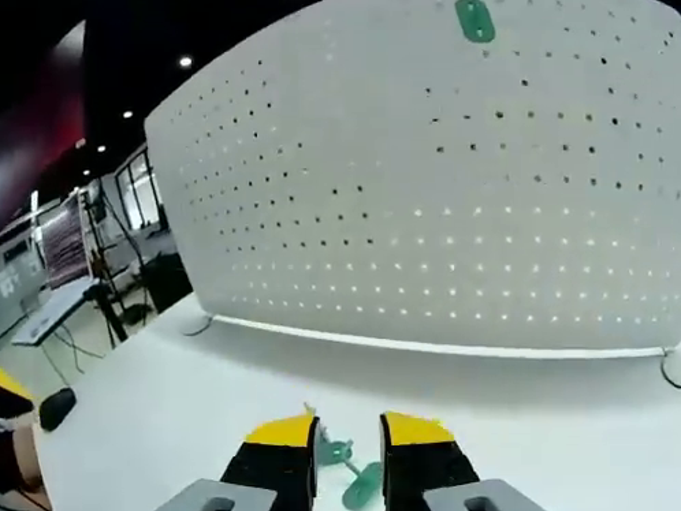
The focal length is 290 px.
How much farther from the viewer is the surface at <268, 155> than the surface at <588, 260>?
10.5 cm
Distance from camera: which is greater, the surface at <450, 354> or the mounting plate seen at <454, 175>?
The surface at <450, 354>
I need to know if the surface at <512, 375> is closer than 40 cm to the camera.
Yes
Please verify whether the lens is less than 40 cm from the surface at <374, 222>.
Yes
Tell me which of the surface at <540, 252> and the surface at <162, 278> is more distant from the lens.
The surface at <162, 278>
